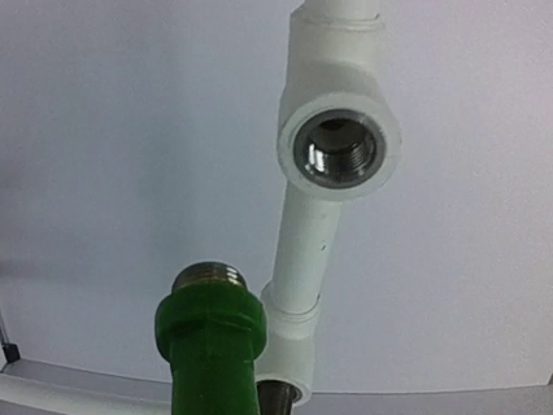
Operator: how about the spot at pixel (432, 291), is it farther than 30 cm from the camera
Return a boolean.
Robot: true
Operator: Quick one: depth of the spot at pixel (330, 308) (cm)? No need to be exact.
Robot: 59 cm
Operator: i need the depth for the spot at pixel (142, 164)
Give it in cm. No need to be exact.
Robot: 51 cm
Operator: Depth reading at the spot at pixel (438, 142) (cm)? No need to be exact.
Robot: 51 cm
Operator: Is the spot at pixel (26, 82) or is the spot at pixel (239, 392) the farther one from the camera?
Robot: the spot at pixel (26, 82)
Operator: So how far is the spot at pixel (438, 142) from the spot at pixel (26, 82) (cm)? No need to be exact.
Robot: 49 cm
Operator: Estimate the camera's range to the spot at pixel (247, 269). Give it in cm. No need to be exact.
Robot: 57 cm
